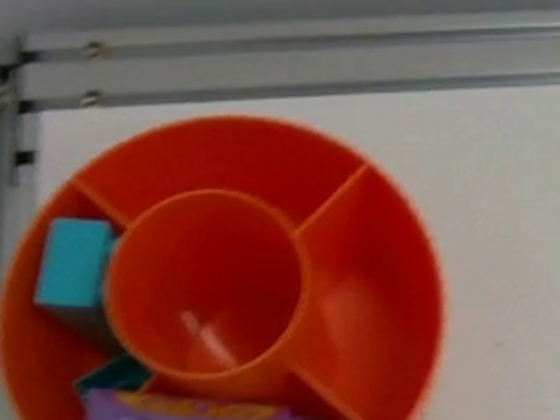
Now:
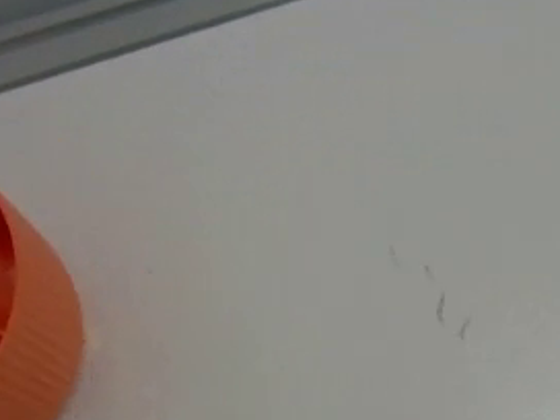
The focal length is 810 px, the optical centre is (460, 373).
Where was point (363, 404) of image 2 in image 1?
out of view
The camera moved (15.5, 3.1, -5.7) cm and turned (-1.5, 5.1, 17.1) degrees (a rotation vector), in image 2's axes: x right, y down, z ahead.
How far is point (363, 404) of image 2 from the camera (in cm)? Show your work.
Match in image 1: out of view, so can't triangulate
Depth by eye ≈ 42.4 cm
